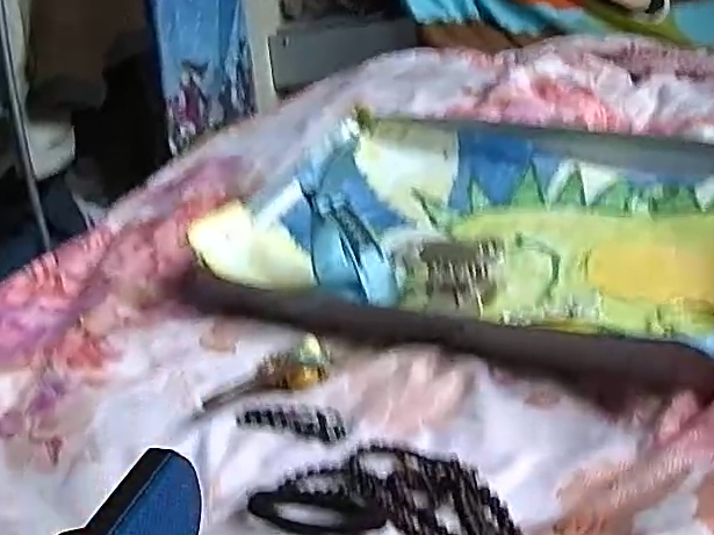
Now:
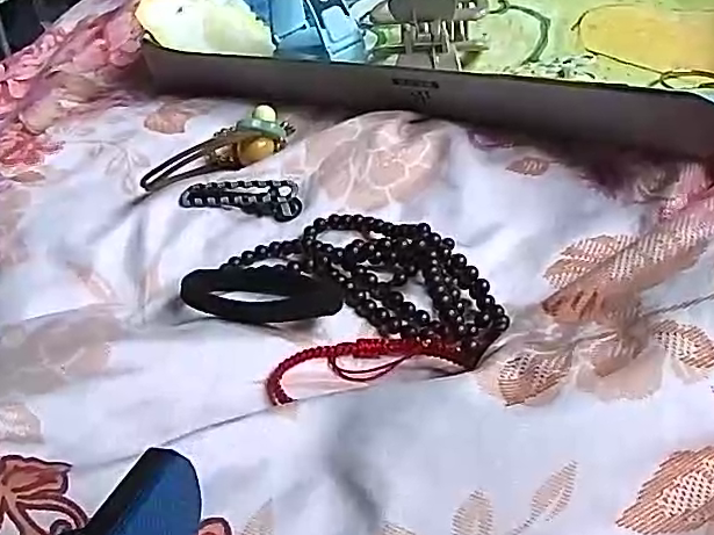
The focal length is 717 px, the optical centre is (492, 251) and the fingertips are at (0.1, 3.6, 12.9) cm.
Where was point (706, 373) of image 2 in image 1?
out of view
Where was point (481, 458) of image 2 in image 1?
out of view
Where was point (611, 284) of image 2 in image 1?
[609, 508]
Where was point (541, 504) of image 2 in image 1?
out of view
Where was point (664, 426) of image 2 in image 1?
out of view
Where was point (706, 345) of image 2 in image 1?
out of view
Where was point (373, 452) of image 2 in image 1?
out of view
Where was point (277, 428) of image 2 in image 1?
out of view
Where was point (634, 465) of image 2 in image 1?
out of view
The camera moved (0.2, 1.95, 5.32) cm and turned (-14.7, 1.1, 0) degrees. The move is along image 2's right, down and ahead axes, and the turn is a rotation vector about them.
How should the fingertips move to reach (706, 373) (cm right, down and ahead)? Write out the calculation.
Match in image 1: out of view, so can't triangulate
Depth by eye ≈ 18.1 cm
Right of the camera ≈ 5.7 cm
Down from the camera ≈ 3.2 cm
From the fingertips = (right, down, depth) − fingertips = (5.7, 3.2, 18.1) − (0.1, 3.6, 12.9) = (5.6, -0.4, 5.2) cm
Between the fingers? no
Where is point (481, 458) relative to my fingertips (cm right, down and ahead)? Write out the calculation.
Match in image 1: out of view, so can't triangulate
Depth by eye ≈ 15.6 cm
Right of the camera = (x − centre x) × depth / focal length = (481 − 492) × 15.6 / 717 = -0.2 cm
Down from the camera = (y − centre y) × depth / focal length = (458 − 251) × 15.6 / 717 = 4.5 cm
From the fingertips = (right, down, depth) − fingertips = (-0.2, 4.5, 15.6) − (0.1, 3.6, 12.9) = (-0.3, 0.9, 2.7) cm
Between the fingers? no
